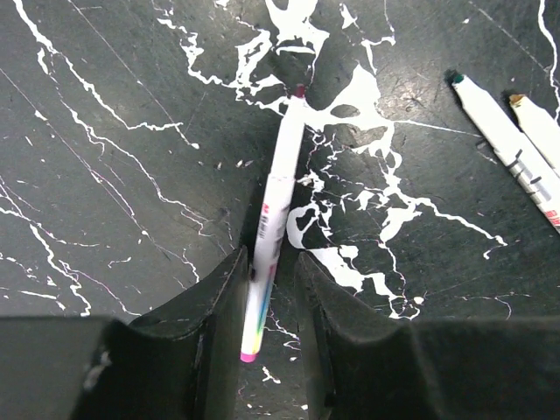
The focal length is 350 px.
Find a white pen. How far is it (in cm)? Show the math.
Location: (276, 193)
Edge pixels: (259, 220), (285, 225)
Size in pixels = sqrt((285 - 259)^2 + (225 - 220)^2) = 26 px
Real size: about 1.0 cm
Distance = focal length * real size / size in pixels = 350 * 1.0 / 26 = 13.5 cm
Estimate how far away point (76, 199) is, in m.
0.14
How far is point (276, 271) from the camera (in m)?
0.15
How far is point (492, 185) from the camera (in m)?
0.13
